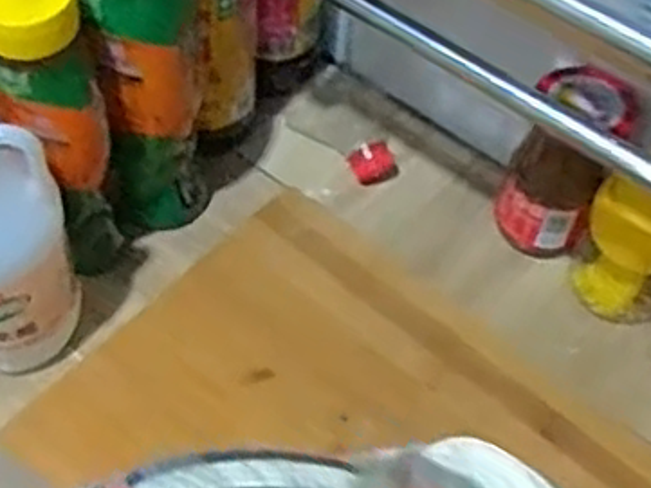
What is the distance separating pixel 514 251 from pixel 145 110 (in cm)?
26.6

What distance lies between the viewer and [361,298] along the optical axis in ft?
2.21

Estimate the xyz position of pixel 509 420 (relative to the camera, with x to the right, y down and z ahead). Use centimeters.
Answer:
(10.5, 10.2, 62.0)

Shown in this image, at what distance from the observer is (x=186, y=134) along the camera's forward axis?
0.65 metres

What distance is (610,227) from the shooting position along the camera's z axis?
651 mm

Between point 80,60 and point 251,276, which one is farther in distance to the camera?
point 251,276

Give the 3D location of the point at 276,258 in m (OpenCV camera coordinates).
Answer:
(-0.032, 0.009, 0.679)

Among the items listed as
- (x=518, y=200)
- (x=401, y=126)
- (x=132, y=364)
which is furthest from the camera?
(x=401, y=126)

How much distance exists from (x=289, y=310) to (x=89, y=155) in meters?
0.16

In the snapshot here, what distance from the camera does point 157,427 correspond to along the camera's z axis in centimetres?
59.4

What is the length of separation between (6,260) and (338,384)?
21.0 centimetres

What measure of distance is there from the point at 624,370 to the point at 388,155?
20.9cm

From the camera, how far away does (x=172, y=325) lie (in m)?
0.63

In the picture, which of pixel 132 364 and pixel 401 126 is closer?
pixel 132 364

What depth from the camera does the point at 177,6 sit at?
1.878 feet

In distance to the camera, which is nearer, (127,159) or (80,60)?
(80,60)

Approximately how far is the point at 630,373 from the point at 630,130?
0.15m

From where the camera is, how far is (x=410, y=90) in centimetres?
77.1

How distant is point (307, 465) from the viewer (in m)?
0.43

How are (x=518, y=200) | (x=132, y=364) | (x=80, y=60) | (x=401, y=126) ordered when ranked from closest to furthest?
(x=80, y=60) < (x=132, y=364) < (x=518, y=200) < (x=401, y=126)

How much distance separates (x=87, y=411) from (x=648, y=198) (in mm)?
346

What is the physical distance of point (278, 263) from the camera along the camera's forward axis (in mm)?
677

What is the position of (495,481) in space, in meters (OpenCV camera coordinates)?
(0.069, 0.099, 0.444)
